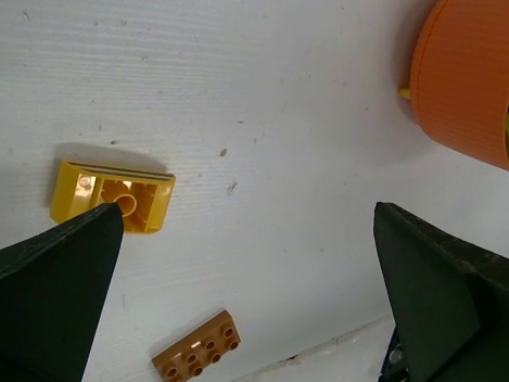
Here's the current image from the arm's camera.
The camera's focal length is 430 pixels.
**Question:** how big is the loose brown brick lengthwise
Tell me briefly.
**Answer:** close to 6 centimetres

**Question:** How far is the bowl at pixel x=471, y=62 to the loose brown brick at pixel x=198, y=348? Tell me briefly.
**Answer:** About 28 centimetres apart.

